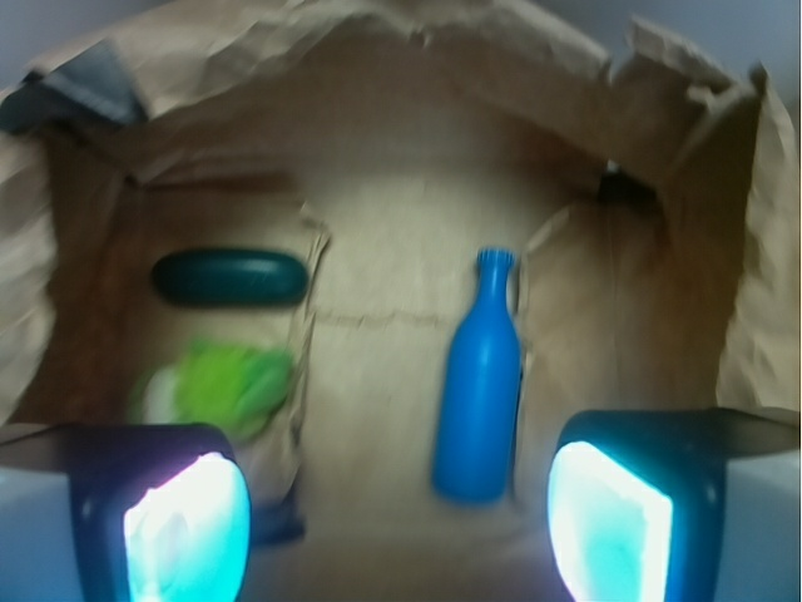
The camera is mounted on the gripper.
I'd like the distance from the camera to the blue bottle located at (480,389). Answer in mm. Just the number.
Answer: 176
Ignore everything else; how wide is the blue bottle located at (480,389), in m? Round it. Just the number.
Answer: 0.03
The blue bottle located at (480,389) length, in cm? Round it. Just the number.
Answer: 11
